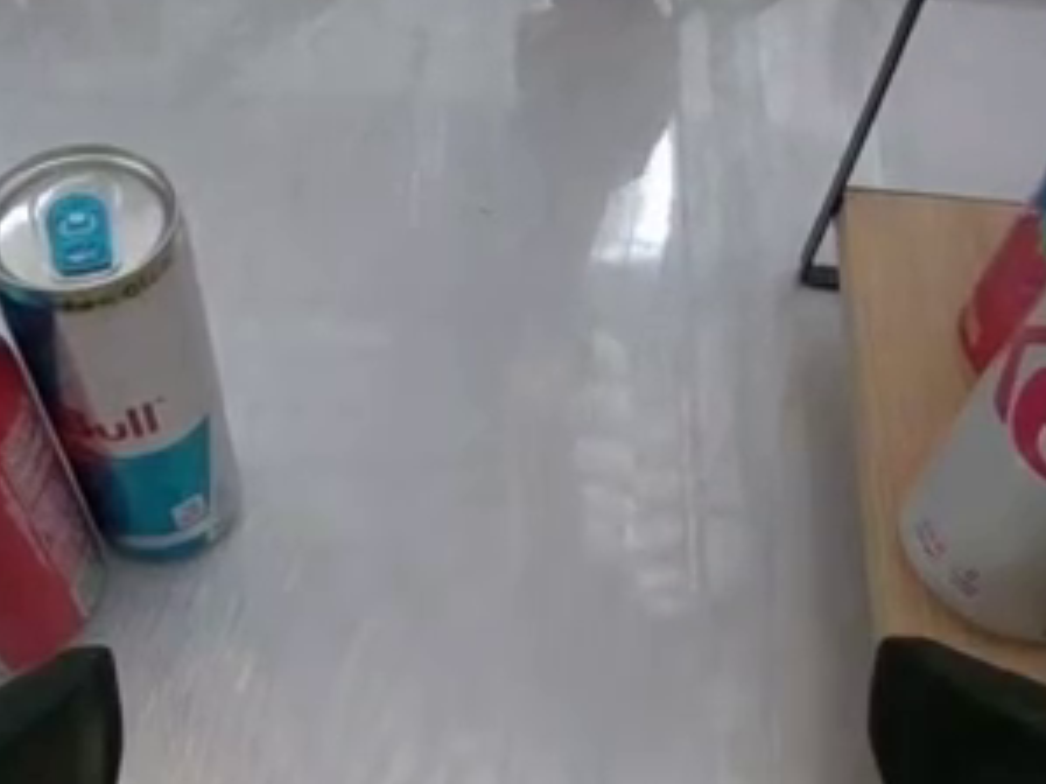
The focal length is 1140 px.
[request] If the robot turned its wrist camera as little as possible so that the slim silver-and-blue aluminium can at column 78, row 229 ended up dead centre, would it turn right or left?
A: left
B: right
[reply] A
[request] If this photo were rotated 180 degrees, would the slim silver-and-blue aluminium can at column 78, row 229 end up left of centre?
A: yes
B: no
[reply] B
